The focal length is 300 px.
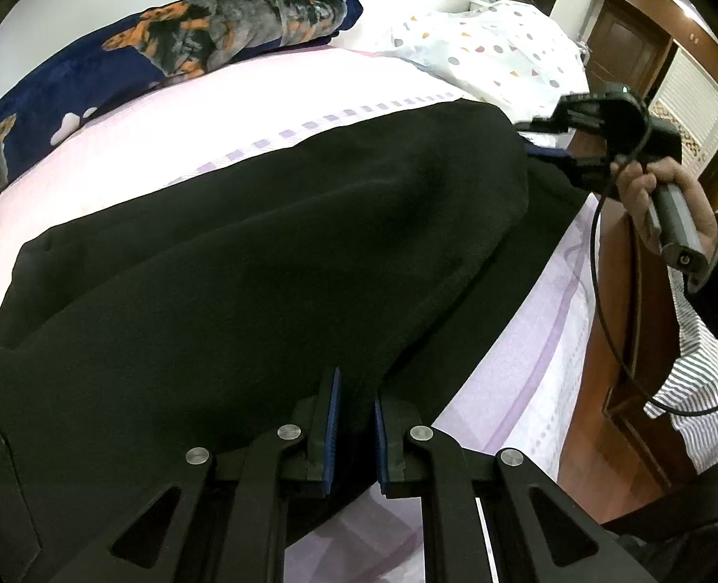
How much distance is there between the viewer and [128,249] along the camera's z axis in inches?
5.23

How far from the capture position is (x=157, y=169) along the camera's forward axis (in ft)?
0.60

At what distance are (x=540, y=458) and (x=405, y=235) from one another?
148mm

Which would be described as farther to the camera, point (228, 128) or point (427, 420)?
point (228, 128)

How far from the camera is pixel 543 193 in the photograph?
0.803 ft

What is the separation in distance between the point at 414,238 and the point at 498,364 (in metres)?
0.09

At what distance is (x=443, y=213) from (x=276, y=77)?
11.84 inches

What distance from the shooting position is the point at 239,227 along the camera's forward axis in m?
0.14

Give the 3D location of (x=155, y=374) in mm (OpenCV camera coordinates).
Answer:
(-88, 35, 102)

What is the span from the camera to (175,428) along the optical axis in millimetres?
94

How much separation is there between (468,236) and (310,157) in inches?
4.94

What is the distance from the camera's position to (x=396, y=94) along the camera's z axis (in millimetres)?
320

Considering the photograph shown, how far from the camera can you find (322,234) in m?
0.15

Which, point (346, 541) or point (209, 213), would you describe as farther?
point (209, 213)

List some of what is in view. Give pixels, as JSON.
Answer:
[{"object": "navy dog-print blanket roll", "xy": [158, 52]}, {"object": "white dotted pillow", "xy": [487, 52]}]

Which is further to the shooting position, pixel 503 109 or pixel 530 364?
pixel 503 109

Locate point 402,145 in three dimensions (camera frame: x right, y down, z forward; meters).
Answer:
(0.036, -0.122, 0.225)

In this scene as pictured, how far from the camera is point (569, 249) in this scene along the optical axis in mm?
211
